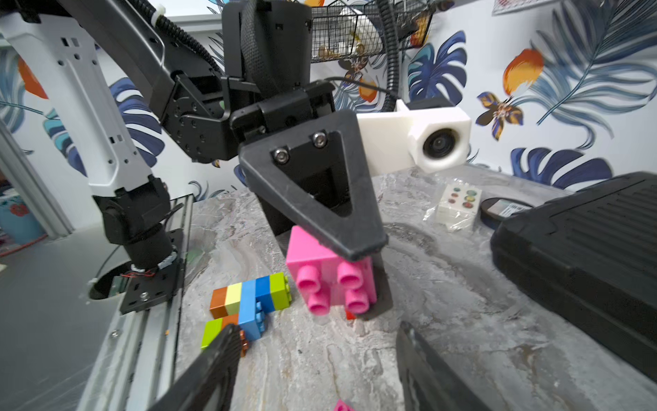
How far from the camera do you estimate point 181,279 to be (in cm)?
38.0

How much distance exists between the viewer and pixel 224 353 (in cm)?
7.9

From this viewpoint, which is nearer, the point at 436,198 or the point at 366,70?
the point at 436,198

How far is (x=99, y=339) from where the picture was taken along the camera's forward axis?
0.292 meters

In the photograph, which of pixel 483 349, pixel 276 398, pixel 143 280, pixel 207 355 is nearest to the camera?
pixel 207 355

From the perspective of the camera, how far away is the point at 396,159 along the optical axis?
0.474 ft

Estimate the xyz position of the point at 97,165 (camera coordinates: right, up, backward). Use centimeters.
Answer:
(-30.1, 4.8, -29.1)

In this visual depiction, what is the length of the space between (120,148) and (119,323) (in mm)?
224

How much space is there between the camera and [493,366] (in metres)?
0.236

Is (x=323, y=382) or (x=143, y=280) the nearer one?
(x=323, y=382)

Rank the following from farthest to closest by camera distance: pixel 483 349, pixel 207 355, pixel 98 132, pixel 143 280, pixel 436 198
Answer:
pixel 436 198, pixel 143 280, pixel 98 132, pixel 483 349, pixel 207 355

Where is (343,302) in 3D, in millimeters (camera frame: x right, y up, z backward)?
(6, -37, -96)

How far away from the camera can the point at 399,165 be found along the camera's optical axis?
0.147m

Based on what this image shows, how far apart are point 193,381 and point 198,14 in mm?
701

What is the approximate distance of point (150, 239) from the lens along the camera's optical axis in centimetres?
37.0

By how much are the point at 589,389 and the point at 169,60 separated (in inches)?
17.59

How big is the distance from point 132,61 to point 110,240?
0.902 ft

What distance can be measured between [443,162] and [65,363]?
0.451m

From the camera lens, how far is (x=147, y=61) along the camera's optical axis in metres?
0.190

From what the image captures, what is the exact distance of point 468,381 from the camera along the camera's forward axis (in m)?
0.227

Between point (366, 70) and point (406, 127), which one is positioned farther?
point (366, 70)

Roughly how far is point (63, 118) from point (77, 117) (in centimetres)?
1.9

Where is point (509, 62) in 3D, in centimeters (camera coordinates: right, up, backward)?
(41.0, 30.2, -54.9)
